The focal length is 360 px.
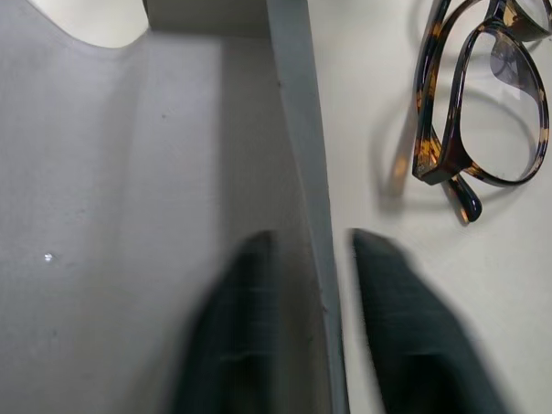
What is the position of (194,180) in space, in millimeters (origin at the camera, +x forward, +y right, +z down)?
(117, -26, -9)

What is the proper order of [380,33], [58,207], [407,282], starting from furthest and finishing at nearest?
1. [380,33]
2. [58,207]
3. [407,282]

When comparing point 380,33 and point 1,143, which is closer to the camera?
point 1,143

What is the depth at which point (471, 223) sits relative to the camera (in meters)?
0.112

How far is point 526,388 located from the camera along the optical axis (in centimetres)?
9.0

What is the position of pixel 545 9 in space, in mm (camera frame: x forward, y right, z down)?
(146, 111, -81)

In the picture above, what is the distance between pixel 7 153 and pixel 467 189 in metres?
0.147

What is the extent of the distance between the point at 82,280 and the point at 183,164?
46mm

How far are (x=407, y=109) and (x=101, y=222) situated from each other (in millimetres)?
110

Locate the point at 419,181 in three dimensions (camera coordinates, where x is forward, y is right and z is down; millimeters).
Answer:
(118, 47, -9)

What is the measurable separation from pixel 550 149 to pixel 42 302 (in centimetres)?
16.6

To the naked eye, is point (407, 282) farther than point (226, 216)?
No

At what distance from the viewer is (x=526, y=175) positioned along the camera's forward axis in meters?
0.119

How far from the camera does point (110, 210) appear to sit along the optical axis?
110 millimetres

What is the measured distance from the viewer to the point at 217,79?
0.133 m

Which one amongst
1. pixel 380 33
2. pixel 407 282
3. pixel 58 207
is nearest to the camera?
pixel 407 282

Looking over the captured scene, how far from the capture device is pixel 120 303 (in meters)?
0.098

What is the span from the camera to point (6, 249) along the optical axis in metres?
0.101

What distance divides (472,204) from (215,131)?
88 mm

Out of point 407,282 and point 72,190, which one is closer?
point 407,282

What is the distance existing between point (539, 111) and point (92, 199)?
0.510ft

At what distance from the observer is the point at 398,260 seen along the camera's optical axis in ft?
0.327

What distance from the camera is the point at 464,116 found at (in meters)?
0.128
